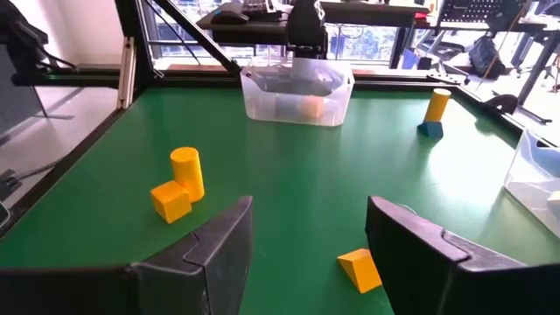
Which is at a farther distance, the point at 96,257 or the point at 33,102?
the point at 33,102

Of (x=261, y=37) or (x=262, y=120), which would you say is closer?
(x=262, y=120)

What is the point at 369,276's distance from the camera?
0.843 ft

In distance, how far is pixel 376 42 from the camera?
3114 mm

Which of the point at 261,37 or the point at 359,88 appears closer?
the point at 359,88

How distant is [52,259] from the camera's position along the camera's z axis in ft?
0.87

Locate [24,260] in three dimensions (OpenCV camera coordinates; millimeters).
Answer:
(-243, 93, 264)

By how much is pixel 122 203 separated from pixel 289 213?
193 mm

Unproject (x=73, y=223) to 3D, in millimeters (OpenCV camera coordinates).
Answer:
(-226, 68, 301)

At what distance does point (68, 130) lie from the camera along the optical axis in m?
2.07

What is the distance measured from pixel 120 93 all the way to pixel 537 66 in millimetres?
3664

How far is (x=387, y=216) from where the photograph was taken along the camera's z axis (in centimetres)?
8.6

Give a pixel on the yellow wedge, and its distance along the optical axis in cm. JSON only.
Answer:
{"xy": [359, 269], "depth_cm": 25.5}

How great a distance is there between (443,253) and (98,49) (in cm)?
366.8

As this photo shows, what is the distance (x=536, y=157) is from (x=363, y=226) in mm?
247

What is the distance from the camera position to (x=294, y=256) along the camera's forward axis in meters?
0.28

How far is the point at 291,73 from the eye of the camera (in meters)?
0.60

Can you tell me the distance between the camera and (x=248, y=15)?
102.3cm
